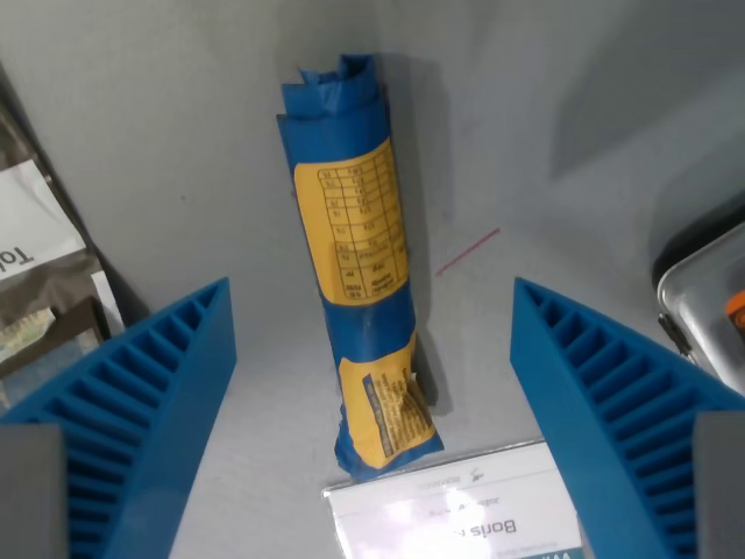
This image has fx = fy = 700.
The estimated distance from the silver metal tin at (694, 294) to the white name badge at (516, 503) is 12.2 centimetres.
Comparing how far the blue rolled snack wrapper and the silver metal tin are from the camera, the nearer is the blue rolled snack wrapper.
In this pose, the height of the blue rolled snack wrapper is 3.3 centimetres.
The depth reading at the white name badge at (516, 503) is 30.8 centimetres.
